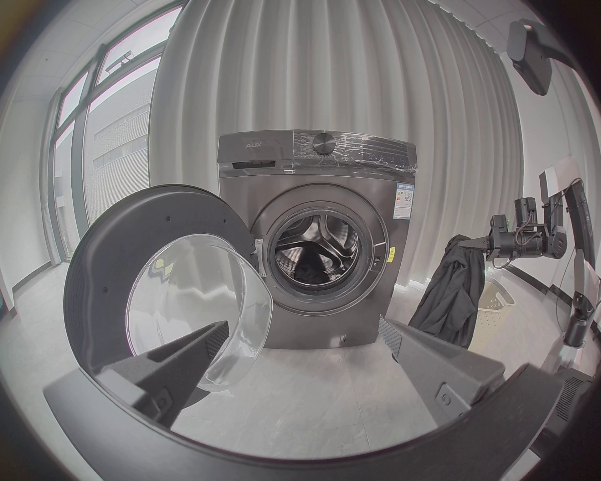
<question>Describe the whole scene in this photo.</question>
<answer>A dark front-loading washing machine stands with its round door wide open in front of a pale pleated curtain, with tall windows to the left. On the right, a robotic arm holds a dark piece of fabric near a light-coloured basket. The two jaws of a gripper reach in from the bottom of the wide, fisheye view.</answer>
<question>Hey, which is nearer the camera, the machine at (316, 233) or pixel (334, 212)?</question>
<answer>Pixel (334, 212).</answer>
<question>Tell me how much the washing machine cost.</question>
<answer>Can't tell from the photo.</answer>
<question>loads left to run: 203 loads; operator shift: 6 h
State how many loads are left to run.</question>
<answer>203 loads</answer>
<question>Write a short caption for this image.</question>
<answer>Robot arm bringing laundry to an open washer</answer>
